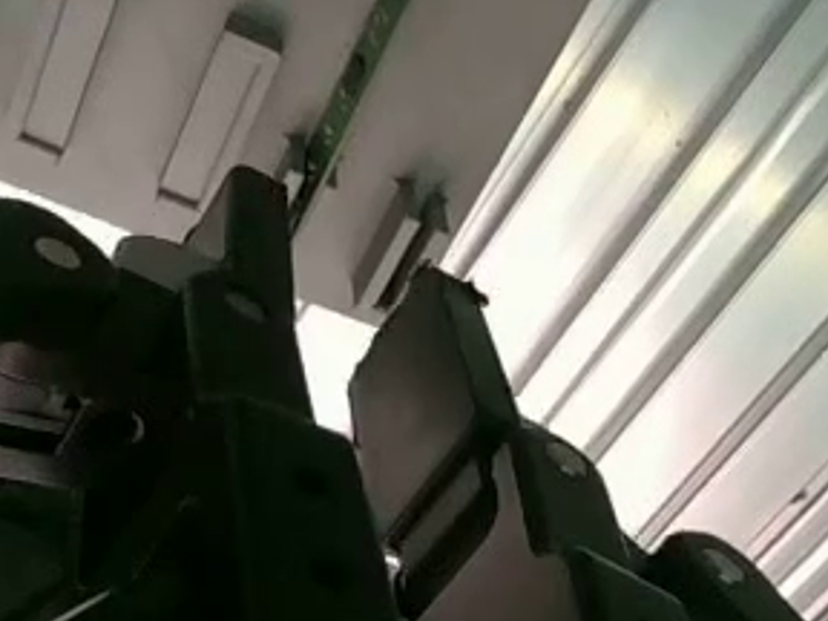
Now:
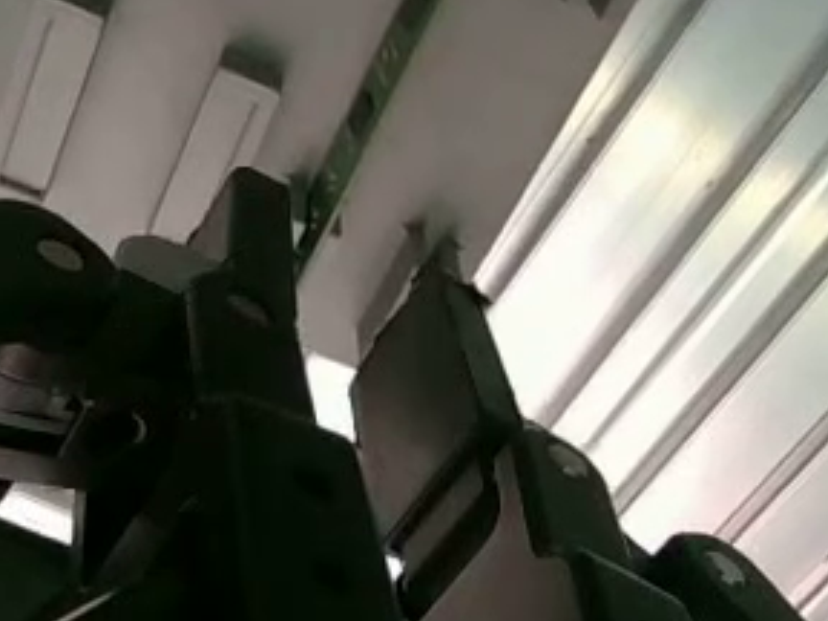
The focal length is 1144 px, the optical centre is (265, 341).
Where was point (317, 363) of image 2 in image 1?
[313, 317]
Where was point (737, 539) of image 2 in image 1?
[708, 488]
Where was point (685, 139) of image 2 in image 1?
[647, 110]
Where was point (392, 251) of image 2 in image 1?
[384, 203]
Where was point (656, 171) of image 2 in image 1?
[628, 130]
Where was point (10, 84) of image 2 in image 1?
[31, 47]
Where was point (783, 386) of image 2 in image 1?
[748, 335]
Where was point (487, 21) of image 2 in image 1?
out of view
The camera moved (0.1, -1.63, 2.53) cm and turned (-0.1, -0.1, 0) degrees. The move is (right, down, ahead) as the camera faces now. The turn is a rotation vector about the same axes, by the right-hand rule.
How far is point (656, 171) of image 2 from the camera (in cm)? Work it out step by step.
In image 1: (628, 130)
Lens distortion: small
Corrected for the turn = (628, 130) rotated by (0.1, 0.1, 0) degrees = (630, 128)
Parallax in y = 128 − 171 = -43 px
Pixels from centre = 128 − 341 = -213 px
Depth = (focal length × move down − pixels from centre × move ahead) ÷ parallax = (1144 × (-1.63) − (-213) × 2.53) ÷ (-43) = (-1864.72 − (-538.89)) ÷ (-43) = -1325.83 ÷ (-43) = 30.8 cm
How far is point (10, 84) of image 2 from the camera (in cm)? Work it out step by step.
In image 1: (31, 47)
Lens distortion: small
Corrected for the turn = (31, 47) rotated by (0.1, 0.1, 0) degrees = (33, 45)
Parallax in y = 45 − 84 = -39 px
Pixels from centre = 45 − 341 = -296 px
Depth = (focal length × move down − pixels from centre × move ahead) ÷ parallax = (1144 × (-1.63) − (-296) × 2.53) ÷ (-39) = (-1864.72 − (-748.88)) ÷ (-39) = -1115.84 ÷ (-39) = 28.6 cm
